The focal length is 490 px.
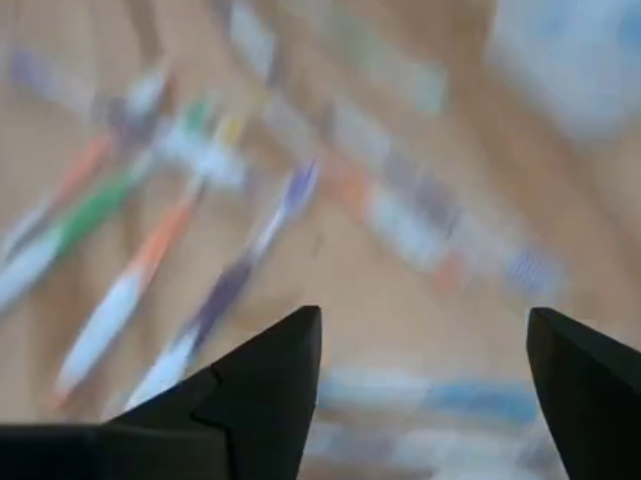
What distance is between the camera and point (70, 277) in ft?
0.862

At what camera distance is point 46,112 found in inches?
12.53

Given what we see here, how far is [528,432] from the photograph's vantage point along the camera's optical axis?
0.748 ft

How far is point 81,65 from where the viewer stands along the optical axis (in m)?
0.341

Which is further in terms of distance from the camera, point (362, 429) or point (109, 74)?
point (109, 74)

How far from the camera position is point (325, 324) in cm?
25.5

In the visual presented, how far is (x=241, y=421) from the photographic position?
0.064 metres

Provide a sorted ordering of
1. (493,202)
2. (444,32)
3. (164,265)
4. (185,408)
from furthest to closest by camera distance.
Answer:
(444,32), (493,202), (164,265), (185,408)

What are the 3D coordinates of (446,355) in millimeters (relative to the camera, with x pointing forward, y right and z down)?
(247, 65, 59)

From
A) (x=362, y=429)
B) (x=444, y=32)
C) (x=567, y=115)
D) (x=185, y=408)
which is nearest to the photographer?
(x=185, y=408)

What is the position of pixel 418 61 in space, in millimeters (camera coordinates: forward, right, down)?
(363, 74, -134)

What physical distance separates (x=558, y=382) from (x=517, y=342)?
0.179m

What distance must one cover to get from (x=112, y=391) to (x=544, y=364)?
0.202 metres

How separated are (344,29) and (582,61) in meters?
0.177

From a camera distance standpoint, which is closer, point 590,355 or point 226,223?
point 590,355

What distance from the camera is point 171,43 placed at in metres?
0.357

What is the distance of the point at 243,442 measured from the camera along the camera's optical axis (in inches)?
2.53

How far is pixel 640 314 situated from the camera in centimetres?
26.4

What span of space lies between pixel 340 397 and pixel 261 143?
0.163 m

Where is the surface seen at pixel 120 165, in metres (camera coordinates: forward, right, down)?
(0.298, -0.113, -0.043)

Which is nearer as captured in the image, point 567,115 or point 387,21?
point 567,115

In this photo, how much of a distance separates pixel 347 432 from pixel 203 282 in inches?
4.14

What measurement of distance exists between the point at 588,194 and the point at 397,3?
8.61 inches
